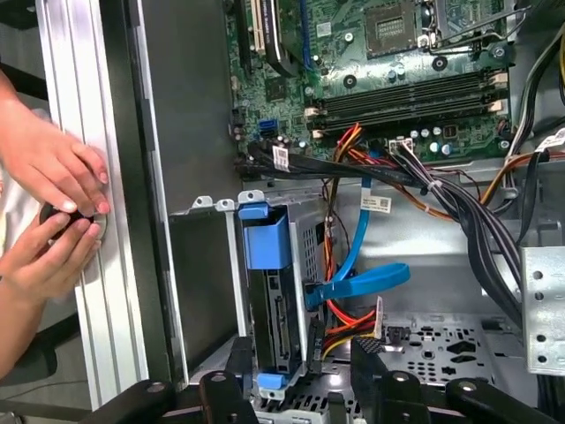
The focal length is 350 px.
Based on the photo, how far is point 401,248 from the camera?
33.2 centimetres

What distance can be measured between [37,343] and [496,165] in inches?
30.14

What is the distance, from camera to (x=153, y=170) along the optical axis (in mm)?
219

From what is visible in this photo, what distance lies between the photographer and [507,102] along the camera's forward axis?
10.83 inches

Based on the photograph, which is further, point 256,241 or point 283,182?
point 283,182

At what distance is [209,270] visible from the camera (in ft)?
0.981

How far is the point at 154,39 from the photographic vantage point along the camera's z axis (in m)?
0.224

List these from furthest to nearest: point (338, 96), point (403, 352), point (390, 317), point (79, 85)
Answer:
point (79, 85) → point (390, 317) → point (338, 96) → point (403, 352)

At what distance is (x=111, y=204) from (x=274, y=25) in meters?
0.315

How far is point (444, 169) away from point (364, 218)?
8.7cm

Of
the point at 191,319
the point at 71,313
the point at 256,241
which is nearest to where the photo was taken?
the point at 256,241

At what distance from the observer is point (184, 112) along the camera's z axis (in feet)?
0.859

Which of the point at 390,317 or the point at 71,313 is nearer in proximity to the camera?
the point at 390,317

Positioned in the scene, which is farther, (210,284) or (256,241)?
(210,284)

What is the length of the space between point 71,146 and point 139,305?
31.2cm

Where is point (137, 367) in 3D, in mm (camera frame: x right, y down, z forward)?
(-194, 205, 471)

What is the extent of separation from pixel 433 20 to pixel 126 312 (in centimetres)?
47.6

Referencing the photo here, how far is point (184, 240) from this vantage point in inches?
10.42

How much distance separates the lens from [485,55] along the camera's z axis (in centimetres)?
27.7

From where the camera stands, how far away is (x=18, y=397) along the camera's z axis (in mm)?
804

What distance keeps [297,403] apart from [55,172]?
1.235 ft

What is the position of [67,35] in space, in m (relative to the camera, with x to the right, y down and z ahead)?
(-0.279, -0.236, 0.455)

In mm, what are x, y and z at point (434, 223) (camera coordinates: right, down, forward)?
(141, 7, 319)
